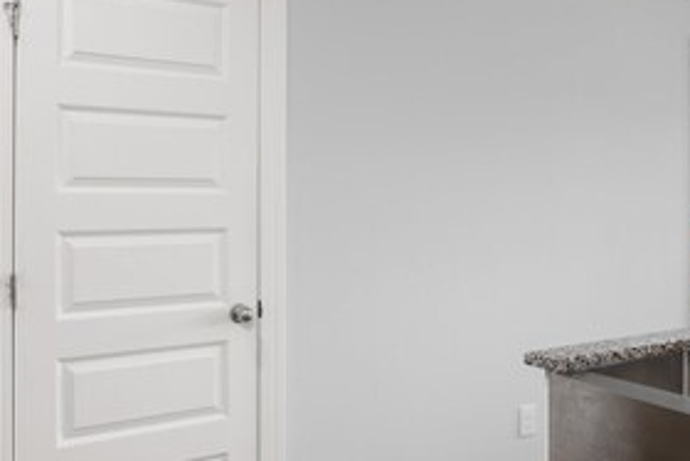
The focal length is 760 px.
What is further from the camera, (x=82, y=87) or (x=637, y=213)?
(x=637, y=213)

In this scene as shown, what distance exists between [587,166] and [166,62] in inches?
80.8

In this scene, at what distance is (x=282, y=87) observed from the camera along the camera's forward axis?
2.74 m

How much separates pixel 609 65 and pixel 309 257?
1.89 m

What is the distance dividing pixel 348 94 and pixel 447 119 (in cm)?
48

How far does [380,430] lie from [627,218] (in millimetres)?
1695

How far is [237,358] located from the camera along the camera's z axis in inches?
107

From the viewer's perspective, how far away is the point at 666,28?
386 centimetres

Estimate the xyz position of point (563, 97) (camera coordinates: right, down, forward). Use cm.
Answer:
(104, -64, 349)

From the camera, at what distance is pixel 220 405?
2.69m

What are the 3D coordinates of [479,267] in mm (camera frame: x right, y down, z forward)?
(592, 155, 3265)

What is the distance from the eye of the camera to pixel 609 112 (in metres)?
3.64

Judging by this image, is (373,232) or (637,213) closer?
(373,232)

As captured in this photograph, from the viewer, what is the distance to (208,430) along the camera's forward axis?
2663 millimetres

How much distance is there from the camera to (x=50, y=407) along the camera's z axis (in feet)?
8.03

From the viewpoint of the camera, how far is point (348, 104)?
2.91 metres

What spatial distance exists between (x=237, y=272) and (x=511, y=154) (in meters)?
1.37

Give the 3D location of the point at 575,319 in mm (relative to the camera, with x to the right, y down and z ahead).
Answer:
(1115, 422, 3574)

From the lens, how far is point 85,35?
2.45 m

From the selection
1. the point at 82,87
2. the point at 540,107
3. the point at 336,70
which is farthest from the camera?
the point at 540,107

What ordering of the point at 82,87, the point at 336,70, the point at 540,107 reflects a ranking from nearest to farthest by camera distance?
the point at 82,87
the point at 336,70
the point at 540,107

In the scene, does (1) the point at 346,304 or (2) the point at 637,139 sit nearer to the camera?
(1) the point at 346,304

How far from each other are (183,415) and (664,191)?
2.67 meters
